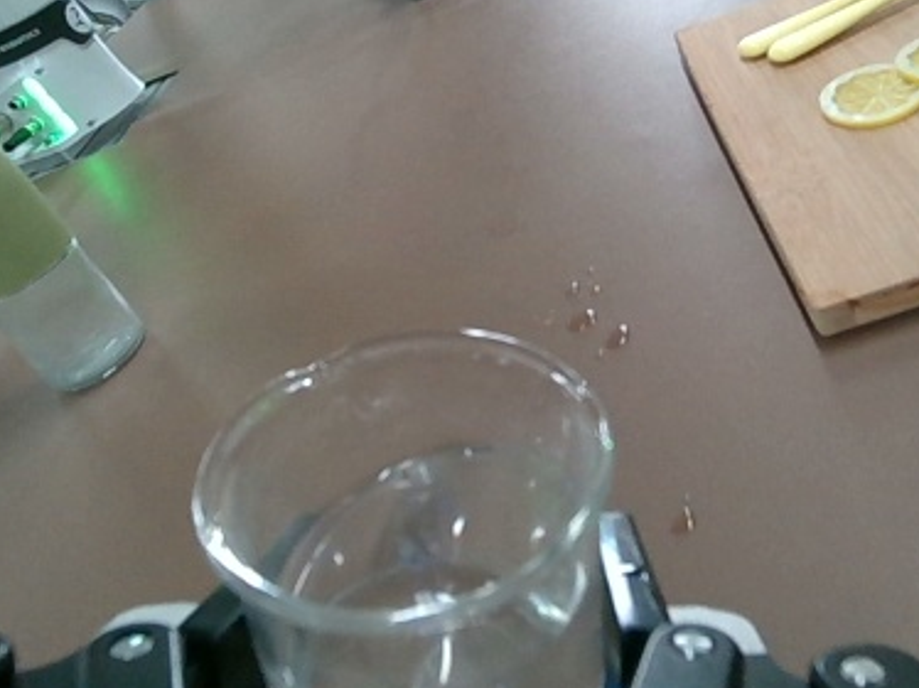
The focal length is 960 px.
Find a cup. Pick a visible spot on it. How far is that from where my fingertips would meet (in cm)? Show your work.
Where the fingertips would meet: at (464, 561), depth ≈ 16.4 cm
Cup: at (399, 507), depth ≈ 16.2 cm
Forward = object depth − fingertip depth = 16.2 − 16.4 = -0.2 cm
Right of the fingertips ≈ -1.1 cm
Down from the fingertips ≈ -1.0 cm
Total distance = √(forward² + right² + down²) = √((-0.2)² + (-1.1)² + (-1.0)²) = 1.5 cm
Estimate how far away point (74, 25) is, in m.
1.073
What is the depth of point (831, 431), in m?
0.368
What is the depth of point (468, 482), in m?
0.163
